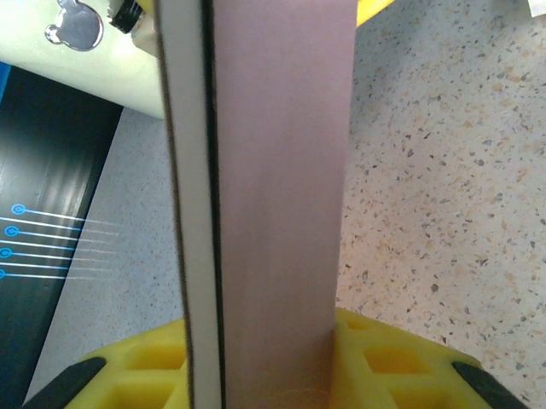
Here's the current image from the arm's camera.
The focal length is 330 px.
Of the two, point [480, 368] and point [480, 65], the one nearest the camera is point [480, 368].
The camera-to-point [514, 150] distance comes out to 14.6 cm.
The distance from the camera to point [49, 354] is 52.9 cm.
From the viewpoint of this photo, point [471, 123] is 16.0 cm away.
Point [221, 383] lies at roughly 6.2 cm from the camera.
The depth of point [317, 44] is 5.4 cm.
